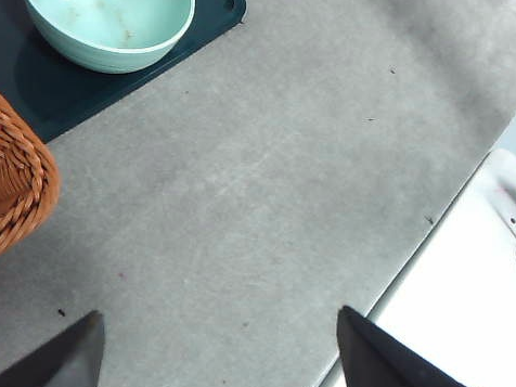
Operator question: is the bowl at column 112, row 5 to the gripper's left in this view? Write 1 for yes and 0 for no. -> 1
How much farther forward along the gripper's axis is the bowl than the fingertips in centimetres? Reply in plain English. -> 32.5 cm or so.
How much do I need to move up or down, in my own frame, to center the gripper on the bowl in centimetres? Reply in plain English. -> Shift 8.2 cm up to line up.
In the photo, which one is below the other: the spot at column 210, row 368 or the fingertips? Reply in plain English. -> The spot at column 210, row 368 appears below the fingertips in the photo.
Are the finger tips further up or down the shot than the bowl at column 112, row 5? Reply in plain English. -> In the shot, the finger tips appear further down.
